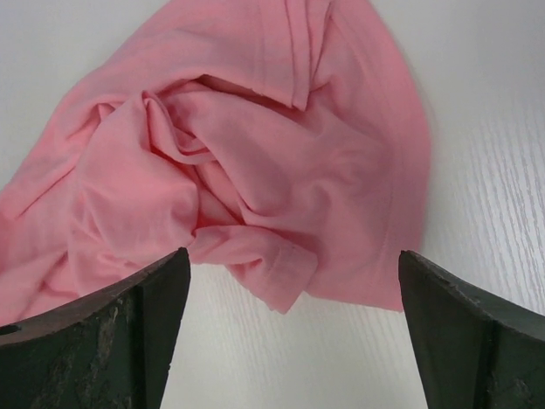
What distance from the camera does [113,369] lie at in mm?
90

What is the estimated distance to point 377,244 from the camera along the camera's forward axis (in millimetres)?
221

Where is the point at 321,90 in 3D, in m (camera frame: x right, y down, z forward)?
(0.030, -0.069, 0.229)

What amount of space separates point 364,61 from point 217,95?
0.290 ft

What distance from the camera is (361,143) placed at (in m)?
0.221

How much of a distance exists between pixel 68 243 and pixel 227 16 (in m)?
0.195

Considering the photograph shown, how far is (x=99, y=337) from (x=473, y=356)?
0.083 m

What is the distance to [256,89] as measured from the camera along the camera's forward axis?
0.231 m

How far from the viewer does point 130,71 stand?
257mm

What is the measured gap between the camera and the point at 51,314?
9.0 centimetres

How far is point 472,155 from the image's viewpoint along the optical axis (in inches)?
7.84

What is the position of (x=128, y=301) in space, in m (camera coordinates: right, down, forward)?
(-0.036, 0.024, 0.097)

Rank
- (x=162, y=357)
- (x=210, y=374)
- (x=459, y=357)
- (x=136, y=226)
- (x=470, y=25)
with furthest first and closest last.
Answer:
1. (x=210, y=374)
2. (x=136, y=226)
3. (x=470, y=25)
4. (x=162, y=357)
5. (x=459, y=357)

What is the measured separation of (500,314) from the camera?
81 mm

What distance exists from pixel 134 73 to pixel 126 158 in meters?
0.066

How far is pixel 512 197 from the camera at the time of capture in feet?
0.634

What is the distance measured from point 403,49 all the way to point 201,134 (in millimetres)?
124

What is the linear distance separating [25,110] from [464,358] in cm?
36.2

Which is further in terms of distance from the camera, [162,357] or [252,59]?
[252,59]

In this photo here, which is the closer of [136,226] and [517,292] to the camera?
[517,292]

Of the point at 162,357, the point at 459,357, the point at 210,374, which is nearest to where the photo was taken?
the point at 459,357

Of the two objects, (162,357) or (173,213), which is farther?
(173,213)

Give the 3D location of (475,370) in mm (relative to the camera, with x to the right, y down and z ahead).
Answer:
(46, 37, 81)
